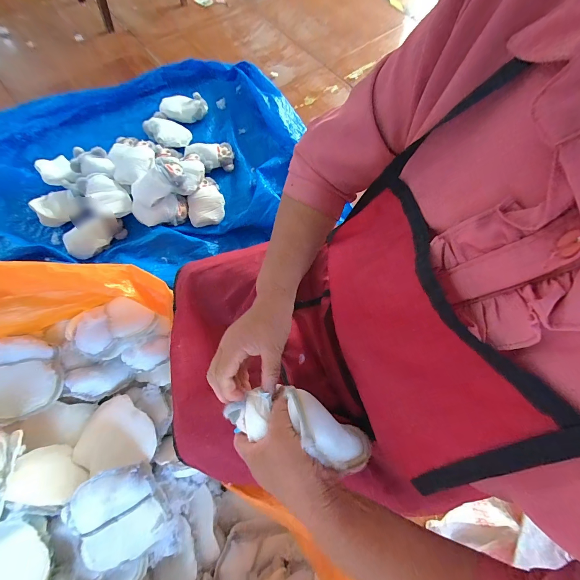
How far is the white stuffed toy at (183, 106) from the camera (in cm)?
112.1
